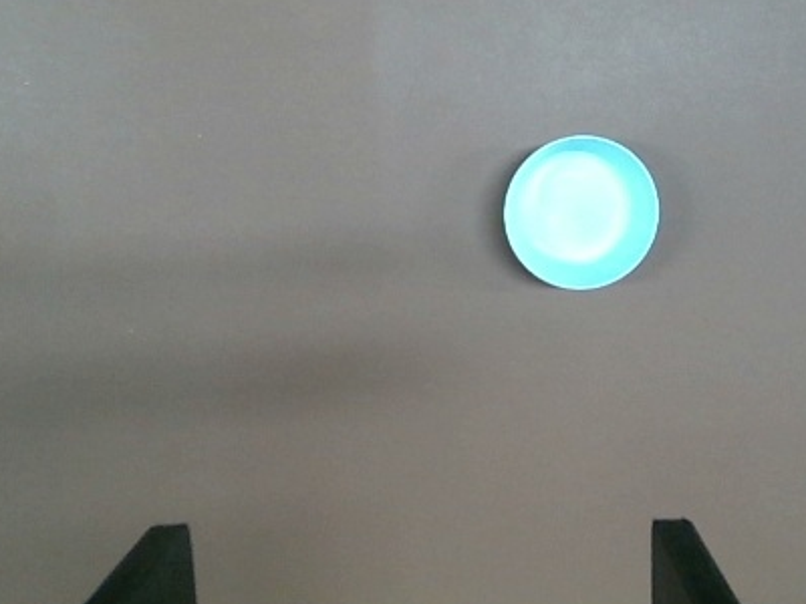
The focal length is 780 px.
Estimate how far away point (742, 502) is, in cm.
68.9
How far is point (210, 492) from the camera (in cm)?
68.6
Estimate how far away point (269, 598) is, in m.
0.703
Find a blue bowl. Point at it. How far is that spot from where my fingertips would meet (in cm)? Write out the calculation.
Where the fingertips would meet: pixel (423, 534), depth ≈ 16.4 cm
Blue bowl: pixel (583, 196), depth ≈ 62.6 cm
Forward = object depth - fingertip depth = 62.6 - 16.4 = 46.2 cm
Right of the fingertips ≈ 9.8 cm
Down from the fingertips ≈ -10.3 cm
Distance = √(forward² + right² + down²) = √(46.2² + 9.8² + (-10.3)²) = 48.3 cm
